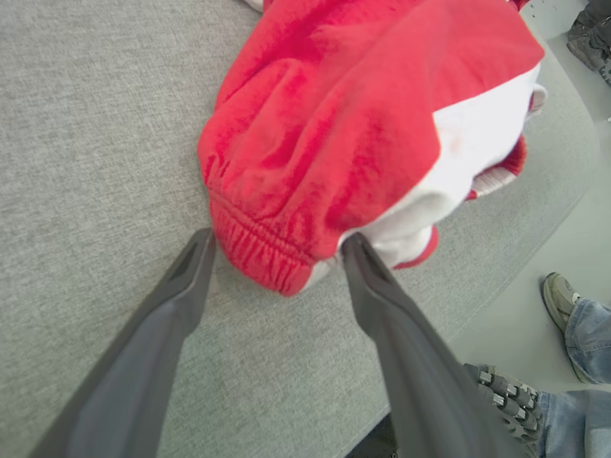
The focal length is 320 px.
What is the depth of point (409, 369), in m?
0.064
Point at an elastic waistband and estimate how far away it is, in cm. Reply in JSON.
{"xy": [256, 252], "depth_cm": 10.3}
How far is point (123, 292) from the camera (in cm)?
11.2
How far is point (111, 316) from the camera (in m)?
0.108
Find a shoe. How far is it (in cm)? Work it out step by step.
Pixel: (557, 298)
Edge pixels: (548, 312), (577, 292)
Apparent size = sqrt((577 - 548)^2 + (312 - 292)^2) = 35 px
True size ≈ 9.0 cm
Depth = focal length * true size / apparent size = 320 * 9.0 / 35 = 82.3 cm
